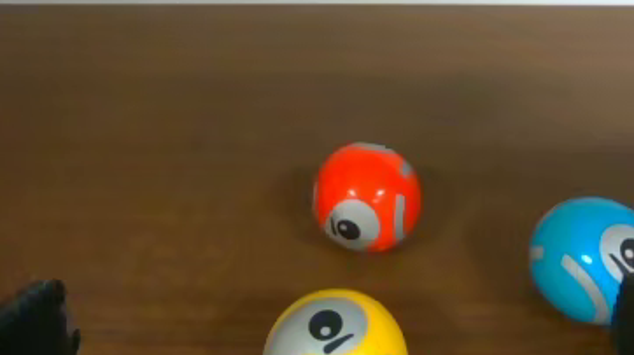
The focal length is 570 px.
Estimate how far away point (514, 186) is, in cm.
36.5
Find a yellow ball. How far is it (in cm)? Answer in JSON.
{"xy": [337, 352], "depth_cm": 20.3}
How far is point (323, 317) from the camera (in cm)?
21.3
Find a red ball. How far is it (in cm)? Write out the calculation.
Position in the image: (368, 189)
Opposite edges: (366, 144), (366, 250)
Apparent size = 250 - 144 = 106 px
Physical size ≈ 5.6 cm
Distance = focal length * physical size / apparent size = 570 * 5.6 / 106 = 30.1 cm
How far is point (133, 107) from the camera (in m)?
0.451
